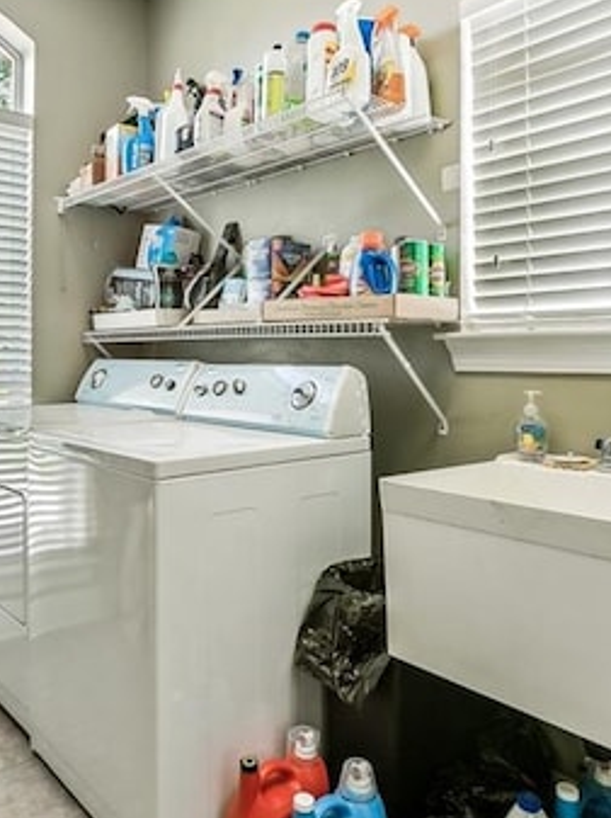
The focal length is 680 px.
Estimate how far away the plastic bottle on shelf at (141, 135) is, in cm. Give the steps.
Edge pixels: (136, 95), (133, 172)
Physical span ≈ 29.4 cm
Span in pixels = sqrt((136 - 133)^2 + (172 - 95)^2) = 77 px
Depth = focal length * physical span / span in pixels = 680 * 29.4 / 77 = 259.6 cm
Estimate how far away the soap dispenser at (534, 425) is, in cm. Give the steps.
Edge pixels: (532, 390), (531, 460)
Physical span ≈ 17.6 cm
Span in pixels = sqrt((532 - 531)^2 + (460 - 390)^2) = 70 px
Depth = focal length * physical span / span in pixels = 680 * 17.6 / 70 = 171.0 cm
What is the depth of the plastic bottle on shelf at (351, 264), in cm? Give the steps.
Edge pixels: (353, 235), (350, 294)
Physical span ≈ 17.2 cm
Span in pixels = sqrt((353 - 350)^2 + (294 - 235)^2) = 59 px
Depth = focal length * physical span / span in pixels = 680 * 17.2 / 59 = 198.2 cm
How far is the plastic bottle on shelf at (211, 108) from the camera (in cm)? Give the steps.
Edge pixels: (216, 70), (205, 143)
Physical span ≈ 24.9 cm
Span in pixels = sqrt((216 - 205)^2 + (143 - 70)^2) = 74 px
Depth = focal length * physical span / span in pixels = 680 * 24.9 / 74 = 228.8 cm
